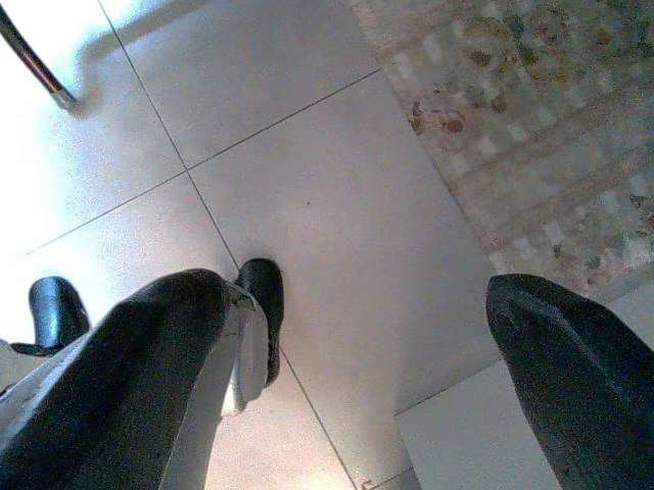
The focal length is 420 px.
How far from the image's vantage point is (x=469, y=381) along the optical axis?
650mm

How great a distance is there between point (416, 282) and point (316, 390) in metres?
0.232

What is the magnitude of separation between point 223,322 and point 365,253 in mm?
550

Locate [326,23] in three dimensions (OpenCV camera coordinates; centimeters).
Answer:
(-0.2, -33.2, 63.3)

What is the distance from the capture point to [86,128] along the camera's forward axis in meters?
0.626

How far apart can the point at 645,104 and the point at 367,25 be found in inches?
18.04

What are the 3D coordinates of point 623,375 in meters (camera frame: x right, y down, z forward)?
(0.044, 0.020, 0.061)

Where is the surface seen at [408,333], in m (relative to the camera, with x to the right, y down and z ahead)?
(0.127, 0.148, 0.649)

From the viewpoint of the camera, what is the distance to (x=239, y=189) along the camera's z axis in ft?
2.078

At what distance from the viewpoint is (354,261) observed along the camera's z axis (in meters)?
0.644

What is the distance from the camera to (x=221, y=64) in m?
0.627

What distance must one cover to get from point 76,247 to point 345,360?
0.453 metres

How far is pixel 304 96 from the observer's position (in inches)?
24.92

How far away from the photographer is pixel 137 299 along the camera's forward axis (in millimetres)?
76

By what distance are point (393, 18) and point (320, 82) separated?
152 mm

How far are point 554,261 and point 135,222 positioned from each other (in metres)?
0.662

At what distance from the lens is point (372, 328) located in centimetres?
64.7

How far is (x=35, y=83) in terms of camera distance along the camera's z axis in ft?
2.044
